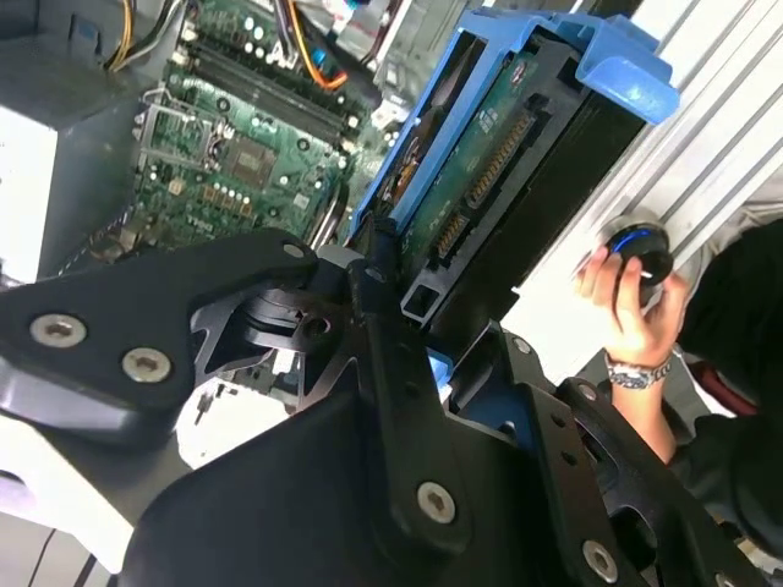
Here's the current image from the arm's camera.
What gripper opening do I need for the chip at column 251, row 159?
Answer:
About 4.0 cm
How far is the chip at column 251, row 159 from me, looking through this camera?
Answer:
About 44.2 cm
